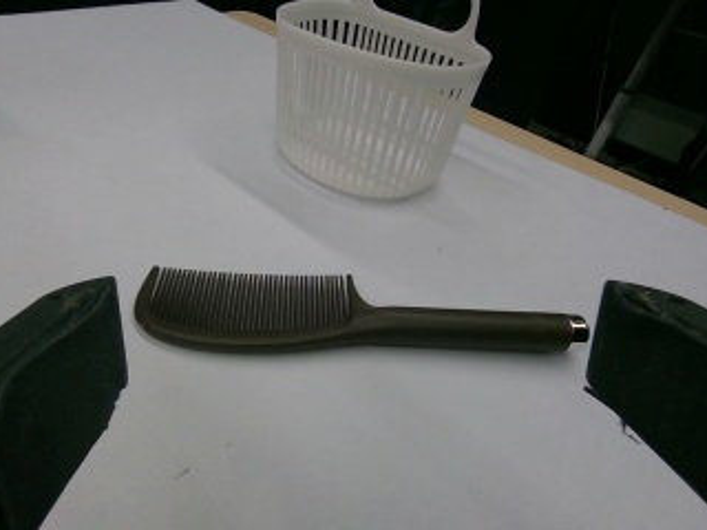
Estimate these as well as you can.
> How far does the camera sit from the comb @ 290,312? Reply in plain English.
I'd say 22.9 cm.
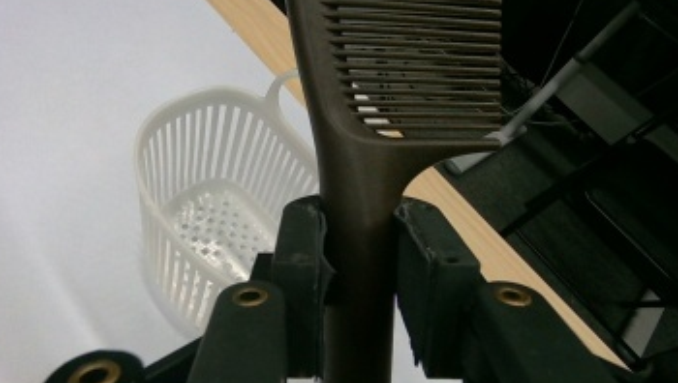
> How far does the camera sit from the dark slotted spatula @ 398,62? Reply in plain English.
I'd say 9.6 cm.
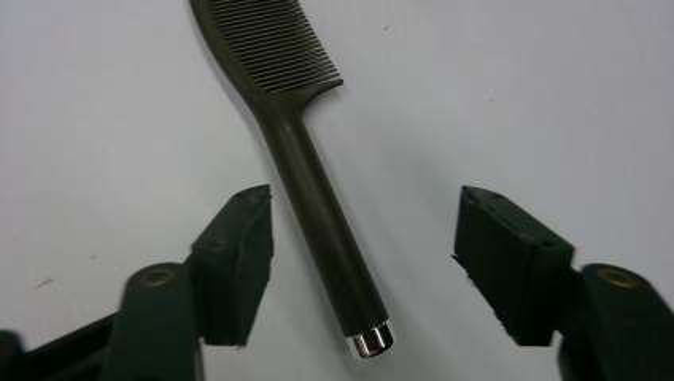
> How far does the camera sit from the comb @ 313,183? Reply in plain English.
I'd say 14.4 cm.
